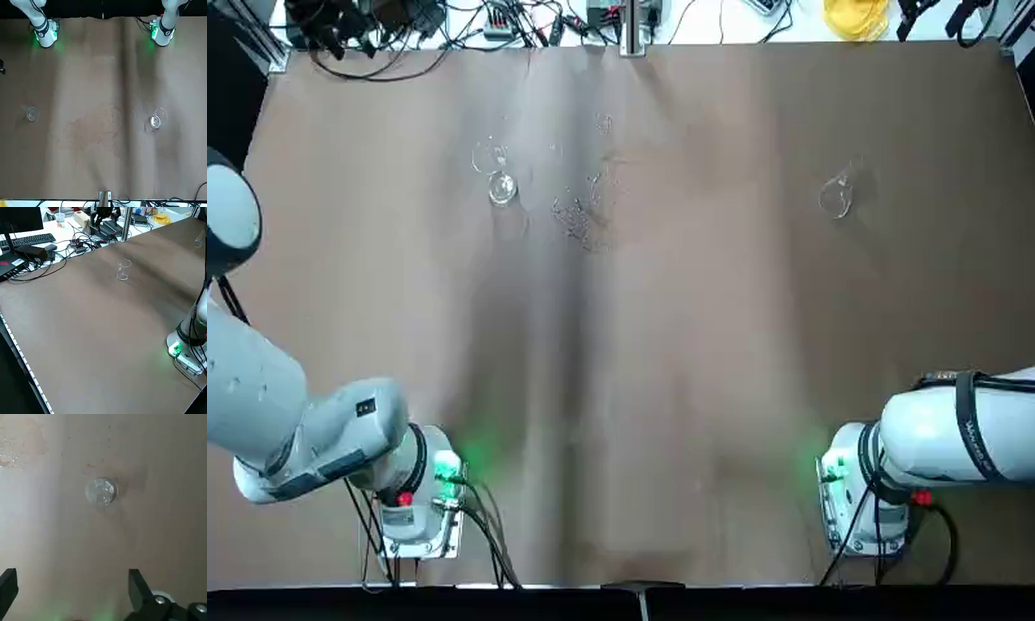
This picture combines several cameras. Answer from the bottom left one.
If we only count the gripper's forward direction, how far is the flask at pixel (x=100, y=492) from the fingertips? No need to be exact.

roughly 44 centimeters

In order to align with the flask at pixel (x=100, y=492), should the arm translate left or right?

right

